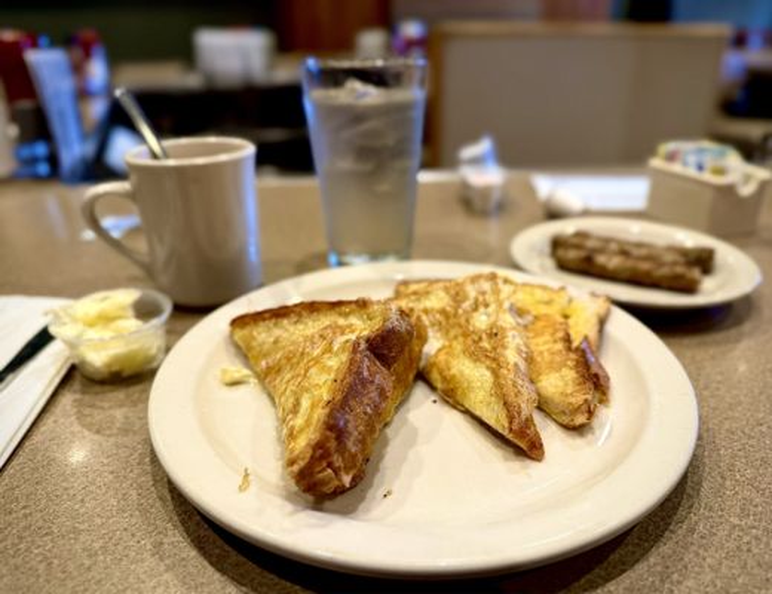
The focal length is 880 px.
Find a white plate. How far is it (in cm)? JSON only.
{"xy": [425, 453], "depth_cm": 42.7}
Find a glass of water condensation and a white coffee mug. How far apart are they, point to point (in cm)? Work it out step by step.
Glass of water condensation: at (365, 152), depth ≈ 59.3 cm
White coffee mug: at (192, 217), depth ≈ 53.6 cm
Gap across the image ≈ 11.6 cm
Depth gap = 59.3 - 53.6 = 5.7 cm
Straight-line distance = √(gap across the image² + depth gap²) = √(11.6² + 5.7²) = 12.9 cm
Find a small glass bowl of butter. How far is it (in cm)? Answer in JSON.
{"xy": [115, 331], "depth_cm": 49.3}
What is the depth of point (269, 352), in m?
0.476
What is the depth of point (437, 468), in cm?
41.8
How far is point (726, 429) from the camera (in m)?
0.452
